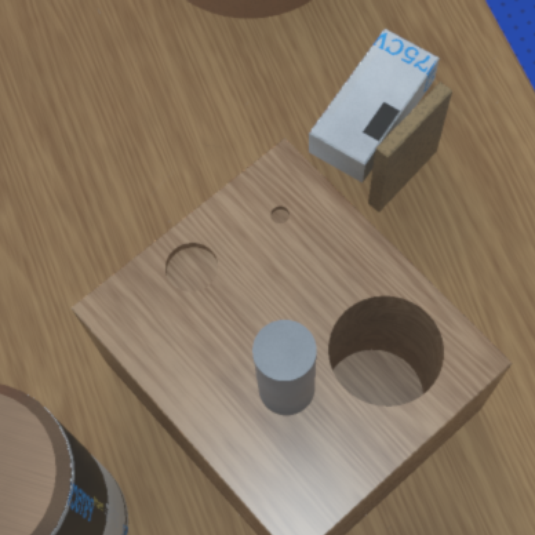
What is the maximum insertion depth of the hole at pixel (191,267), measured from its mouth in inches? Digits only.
0.2

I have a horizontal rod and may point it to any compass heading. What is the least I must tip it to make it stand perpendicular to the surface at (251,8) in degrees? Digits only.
0

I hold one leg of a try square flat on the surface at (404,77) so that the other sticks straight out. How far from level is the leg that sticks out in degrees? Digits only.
90

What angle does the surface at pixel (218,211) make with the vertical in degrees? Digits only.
90

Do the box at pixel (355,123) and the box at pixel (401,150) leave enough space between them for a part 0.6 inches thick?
No

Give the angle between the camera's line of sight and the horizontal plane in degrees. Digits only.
68

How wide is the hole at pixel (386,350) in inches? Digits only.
1.8

